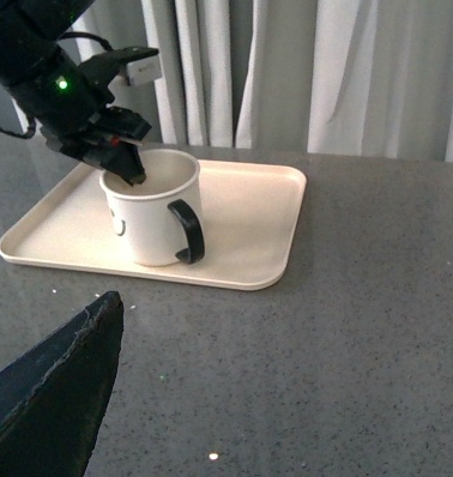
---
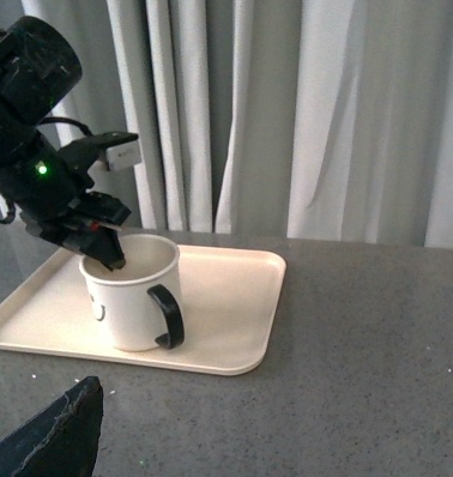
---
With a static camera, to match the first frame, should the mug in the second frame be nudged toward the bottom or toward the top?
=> toward the top
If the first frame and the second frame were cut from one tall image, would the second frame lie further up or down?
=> up
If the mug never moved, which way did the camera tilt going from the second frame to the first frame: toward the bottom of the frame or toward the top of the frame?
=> toward the bottom of the frame
